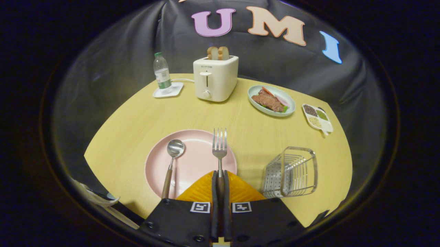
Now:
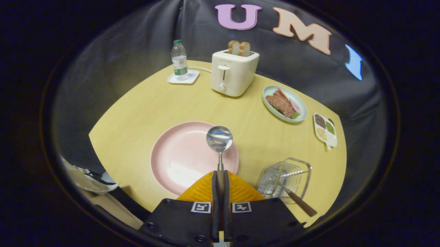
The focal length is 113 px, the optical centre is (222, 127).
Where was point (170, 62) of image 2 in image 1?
[153, 77]
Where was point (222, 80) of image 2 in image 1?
[206, 86]
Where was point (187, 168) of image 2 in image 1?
[185, 177]
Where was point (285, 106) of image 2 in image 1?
[272, 101]
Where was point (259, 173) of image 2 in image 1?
[261, 171]
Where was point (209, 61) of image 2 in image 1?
[192, 71]
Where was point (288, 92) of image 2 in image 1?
[273, 89]
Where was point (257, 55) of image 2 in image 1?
[236, 57]
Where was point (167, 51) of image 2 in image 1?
[150, 65]
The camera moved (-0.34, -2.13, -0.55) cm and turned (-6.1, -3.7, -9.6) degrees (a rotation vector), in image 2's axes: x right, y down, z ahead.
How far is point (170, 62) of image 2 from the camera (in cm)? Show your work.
Match in image 1: (153, 77)
Lens distortion: too large to triangulate
Depth by eye ~ 70.9 cm
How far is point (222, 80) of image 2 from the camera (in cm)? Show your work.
Match in image 1: (206, 86)
Lens distortion: too large to triangulate
Depth by eye ~ 34.5 cm
